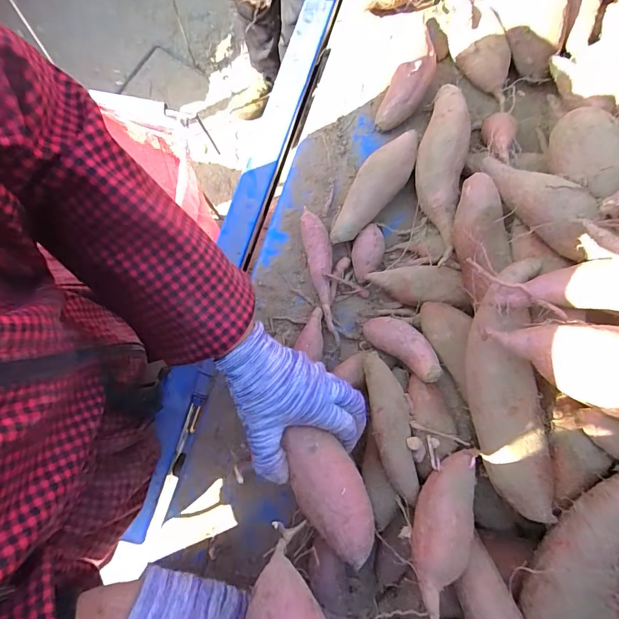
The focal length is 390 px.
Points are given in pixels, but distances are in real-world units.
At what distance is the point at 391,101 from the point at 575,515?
0.47 m

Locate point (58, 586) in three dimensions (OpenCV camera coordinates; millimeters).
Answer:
(-183, 201, 285)

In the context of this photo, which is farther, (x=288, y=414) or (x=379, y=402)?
(x=379, y=402)

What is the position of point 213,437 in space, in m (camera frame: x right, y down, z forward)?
(-0.110, 0.147, 0.449)

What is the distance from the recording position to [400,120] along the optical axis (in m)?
0.49

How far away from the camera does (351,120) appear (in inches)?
20.21

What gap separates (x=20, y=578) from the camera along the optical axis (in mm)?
247

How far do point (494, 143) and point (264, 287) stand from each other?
319 millimetres

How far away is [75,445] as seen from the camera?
27.2 cm

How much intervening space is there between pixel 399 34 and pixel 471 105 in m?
0.14

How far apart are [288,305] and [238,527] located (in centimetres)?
25.9

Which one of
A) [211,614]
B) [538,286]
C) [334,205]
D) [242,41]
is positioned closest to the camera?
[211,614]

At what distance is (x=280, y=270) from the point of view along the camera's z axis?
481 millimetres

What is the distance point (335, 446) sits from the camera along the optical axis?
33.1 cm

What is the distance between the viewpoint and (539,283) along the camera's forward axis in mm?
324

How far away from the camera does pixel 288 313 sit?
47.5cm

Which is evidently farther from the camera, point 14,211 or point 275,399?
point 275,399

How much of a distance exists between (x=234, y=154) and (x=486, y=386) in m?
1.38

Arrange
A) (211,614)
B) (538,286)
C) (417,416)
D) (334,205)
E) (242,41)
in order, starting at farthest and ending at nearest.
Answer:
(242,41), (334,205), (417,416), (538,286), (211,614)

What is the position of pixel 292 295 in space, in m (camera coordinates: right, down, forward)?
(-0.020, -0.016, 0.477)

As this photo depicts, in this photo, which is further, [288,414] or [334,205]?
[334,205]

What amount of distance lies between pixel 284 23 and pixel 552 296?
3.817ft

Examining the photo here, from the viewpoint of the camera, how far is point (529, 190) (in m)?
0.37
